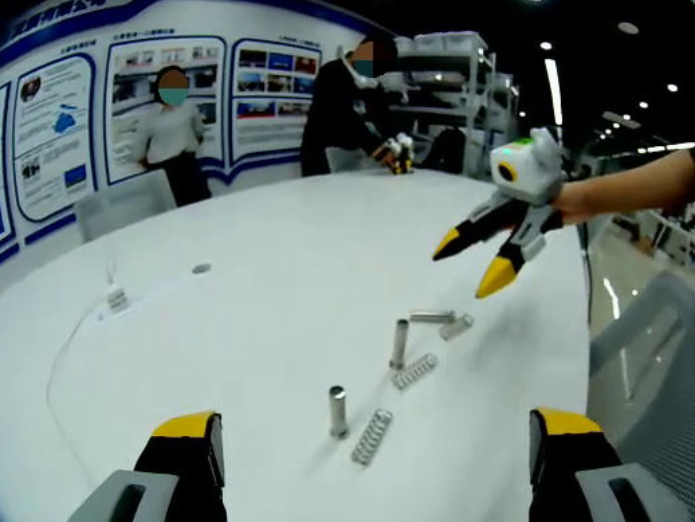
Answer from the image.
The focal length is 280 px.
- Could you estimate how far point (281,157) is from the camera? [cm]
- 250.1 cm
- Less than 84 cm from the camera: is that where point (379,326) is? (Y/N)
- Y
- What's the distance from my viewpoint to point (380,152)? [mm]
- 1360 mm
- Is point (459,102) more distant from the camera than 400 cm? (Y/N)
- N
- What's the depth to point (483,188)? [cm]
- 132.5 cm
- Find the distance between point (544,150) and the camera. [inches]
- 9.0 in
